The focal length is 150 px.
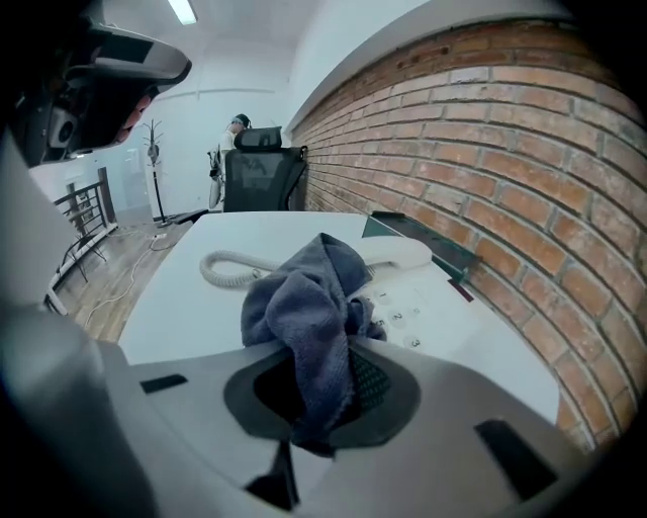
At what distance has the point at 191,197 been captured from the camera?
82.26 inches

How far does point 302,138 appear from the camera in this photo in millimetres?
1462

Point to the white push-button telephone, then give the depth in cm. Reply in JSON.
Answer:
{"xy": [430, 303], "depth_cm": 13.9}

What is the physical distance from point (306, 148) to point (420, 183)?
1371 millimetres

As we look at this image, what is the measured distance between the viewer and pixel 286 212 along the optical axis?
1.702ft

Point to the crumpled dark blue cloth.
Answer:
(302,303)

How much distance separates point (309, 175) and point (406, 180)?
43.82 inches

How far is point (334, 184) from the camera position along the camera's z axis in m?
0.878

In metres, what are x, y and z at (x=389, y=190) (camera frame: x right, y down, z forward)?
(0.221, -0.236, 0.484)

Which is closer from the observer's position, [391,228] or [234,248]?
[234,248]

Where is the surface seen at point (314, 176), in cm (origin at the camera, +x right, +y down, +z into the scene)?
(-9.4, -68.1, 117.7)

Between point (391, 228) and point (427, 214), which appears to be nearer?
point (391, 228)

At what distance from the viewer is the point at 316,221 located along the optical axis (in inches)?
19.12

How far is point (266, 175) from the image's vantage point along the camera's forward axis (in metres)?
0.889

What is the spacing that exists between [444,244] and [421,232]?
0.201 feet

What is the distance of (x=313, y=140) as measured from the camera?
1.147 metres

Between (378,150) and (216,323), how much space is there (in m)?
0.690

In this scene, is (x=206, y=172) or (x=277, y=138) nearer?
(x=277, y=138)

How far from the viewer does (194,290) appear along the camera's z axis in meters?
0.176
